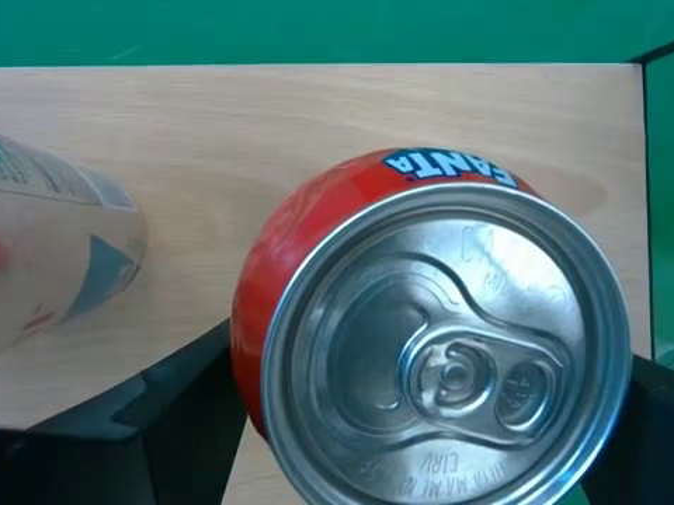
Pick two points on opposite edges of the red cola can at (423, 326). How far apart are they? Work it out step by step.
Real span ≈ 6.5 cm
Edges: (232, 326), (626, 326)
Span in pixels = 626 − 232 = 394 px
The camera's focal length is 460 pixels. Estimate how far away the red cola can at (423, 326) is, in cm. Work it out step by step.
Depth = focal length × real span / span in pixels = 460 × 6.5 / 394 = 7.6 cm
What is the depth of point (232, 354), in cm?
8.0
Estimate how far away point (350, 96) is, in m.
0.198
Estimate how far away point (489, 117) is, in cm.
21.0
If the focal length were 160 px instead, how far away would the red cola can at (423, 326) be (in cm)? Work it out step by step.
Depth = focal length × real span / span in pixels = 160 × 6.5 / 394 = 2.6 cm
